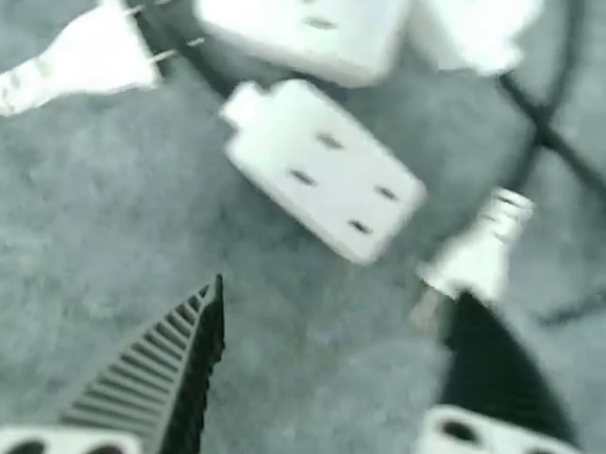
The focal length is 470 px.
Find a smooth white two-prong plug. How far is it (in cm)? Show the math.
Location: (472, 260)
Edges: (417, 325), (533, 207)
Size in pixels = sqrt((533 - 417)**2 + (325 - 207)**2) = 165 px
Actual size ~ 5.7 cm
Distance = focal length * actual size / size in pixels = 470 * 5.7 / 165 = 16.2 cm
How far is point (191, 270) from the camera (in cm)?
14.0
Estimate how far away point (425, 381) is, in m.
0.167
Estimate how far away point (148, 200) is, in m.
0.134
